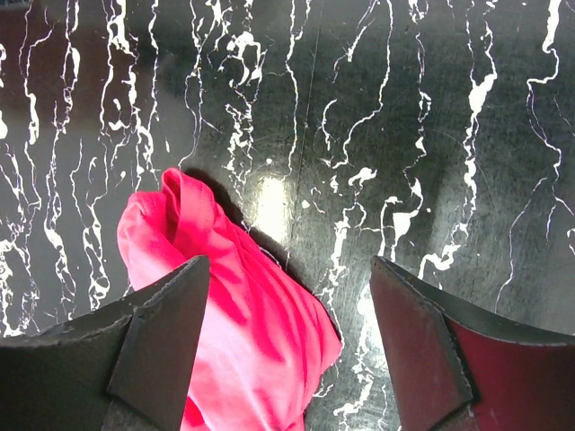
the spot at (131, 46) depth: 32.7 cm.
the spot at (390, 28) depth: 26.3 cm.
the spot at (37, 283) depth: 40.5 cm.
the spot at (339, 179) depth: 29.0 cm.
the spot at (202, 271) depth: 14.3 cm.
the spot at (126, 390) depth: 7.7 cm.
